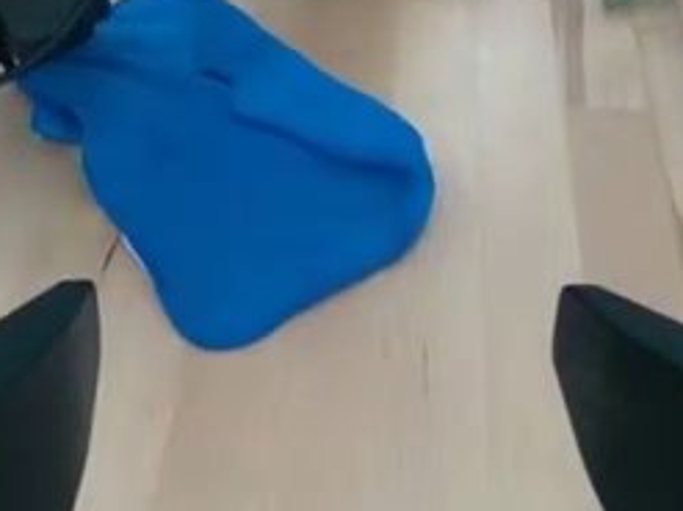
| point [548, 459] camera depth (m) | 0.400 |
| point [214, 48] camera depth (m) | 0.545 |
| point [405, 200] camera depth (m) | 0.476 |
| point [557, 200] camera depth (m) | 0.489 |
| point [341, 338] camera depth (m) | 0.437 |
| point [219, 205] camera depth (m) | 0.483 |
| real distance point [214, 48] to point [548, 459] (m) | 0.308 |
